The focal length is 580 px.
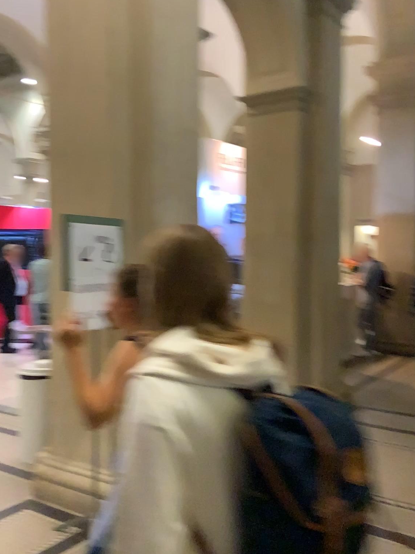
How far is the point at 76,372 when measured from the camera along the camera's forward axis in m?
1.93

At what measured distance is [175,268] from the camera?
116 centimetres

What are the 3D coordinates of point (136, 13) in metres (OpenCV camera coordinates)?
(-0.44, -1.62, 3.57)

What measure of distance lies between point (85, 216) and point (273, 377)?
7.89 ft

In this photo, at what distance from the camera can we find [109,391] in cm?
186

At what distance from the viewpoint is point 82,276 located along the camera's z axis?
3091mm

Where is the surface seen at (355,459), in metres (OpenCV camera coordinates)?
(0.26, 0.32, 1.02)

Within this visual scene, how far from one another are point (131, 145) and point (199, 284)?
2.60 meters

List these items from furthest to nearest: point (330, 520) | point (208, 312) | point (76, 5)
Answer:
point (76, 5) > point (208, 312) > point (330, 520)

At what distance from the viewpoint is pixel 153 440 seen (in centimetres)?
102

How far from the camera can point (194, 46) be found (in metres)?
3.92

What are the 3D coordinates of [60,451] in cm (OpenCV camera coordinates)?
(-95, 113, 375)

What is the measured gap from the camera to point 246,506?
1045 mm

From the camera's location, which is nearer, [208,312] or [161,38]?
[208,312]

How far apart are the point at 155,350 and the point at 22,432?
3702 mm

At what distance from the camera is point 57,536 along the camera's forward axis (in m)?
3.26

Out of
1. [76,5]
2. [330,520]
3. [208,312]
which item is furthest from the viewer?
[76,5]

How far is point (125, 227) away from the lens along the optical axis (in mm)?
3548

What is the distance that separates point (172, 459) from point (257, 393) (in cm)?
19

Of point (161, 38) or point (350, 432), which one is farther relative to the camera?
point (161, 38)

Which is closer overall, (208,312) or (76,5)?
(208,312)

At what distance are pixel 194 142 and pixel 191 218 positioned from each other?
0.53 m

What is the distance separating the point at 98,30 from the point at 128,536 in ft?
10.6
